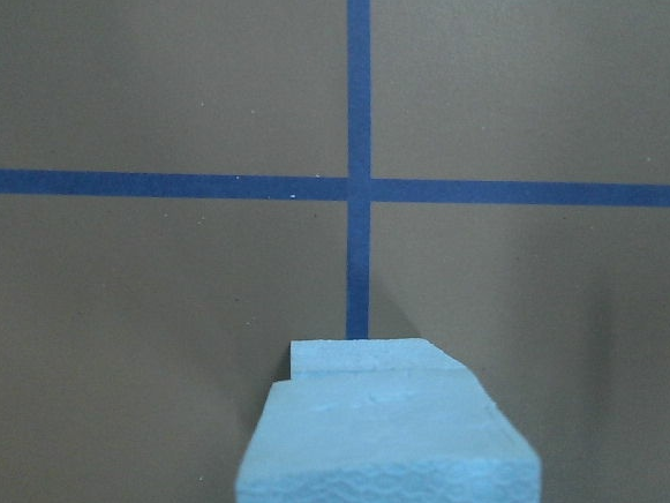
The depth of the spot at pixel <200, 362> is 9 inches.
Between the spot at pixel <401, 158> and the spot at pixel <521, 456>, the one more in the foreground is the spot at pixel <521, 456>.
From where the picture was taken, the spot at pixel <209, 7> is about 9 inches away.
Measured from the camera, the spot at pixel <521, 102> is 9 inches away.
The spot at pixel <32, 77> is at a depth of 9 inches.
